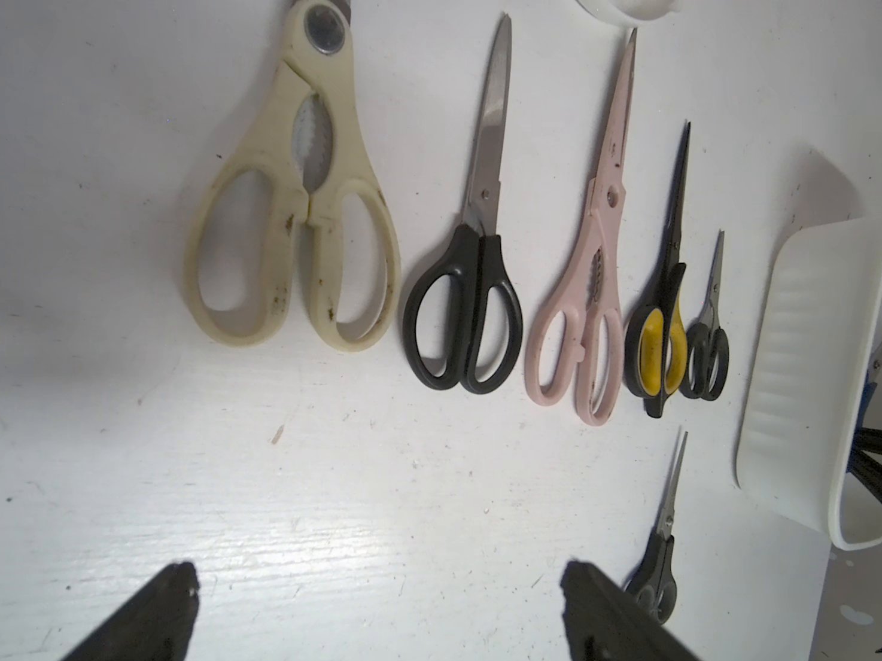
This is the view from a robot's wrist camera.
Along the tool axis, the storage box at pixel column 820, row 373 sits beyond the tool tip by 7 in.
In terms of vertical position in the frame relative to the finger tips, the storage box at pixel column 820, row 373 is further up.
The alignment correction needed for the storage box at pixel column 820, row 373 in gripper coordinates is 12 in right and 2 in down.
